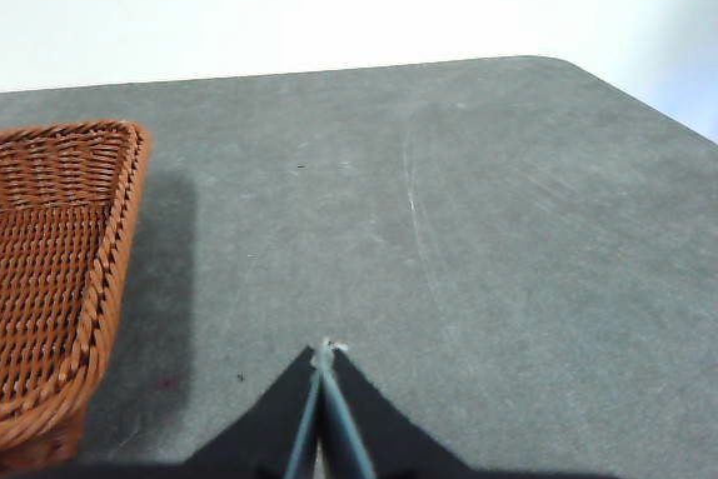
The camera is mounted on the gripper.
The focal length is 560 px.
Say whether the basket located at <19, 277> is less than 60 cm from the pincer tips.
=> yes
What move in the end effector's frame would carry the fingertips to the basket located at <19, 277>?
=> left 18.8 cm, down 6.9 cm, forward 20.2 cm
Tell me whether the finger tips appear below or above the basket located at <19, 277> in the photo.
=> below
